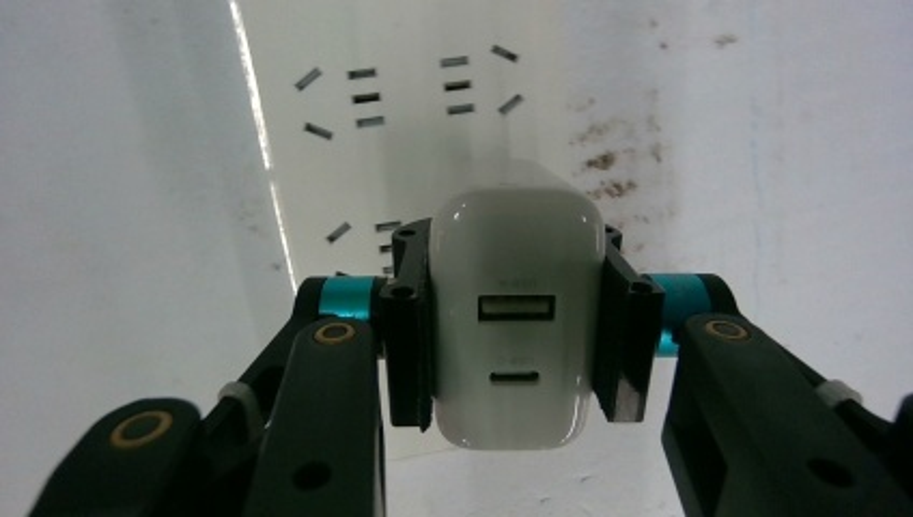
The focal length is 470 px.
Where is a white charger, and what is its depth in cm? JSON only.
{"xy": [517, 231], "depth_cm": 8.5}
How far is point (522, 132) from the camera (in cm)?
13.4
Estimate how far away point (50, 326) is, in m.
0.157
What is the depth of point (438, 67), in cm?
12.8
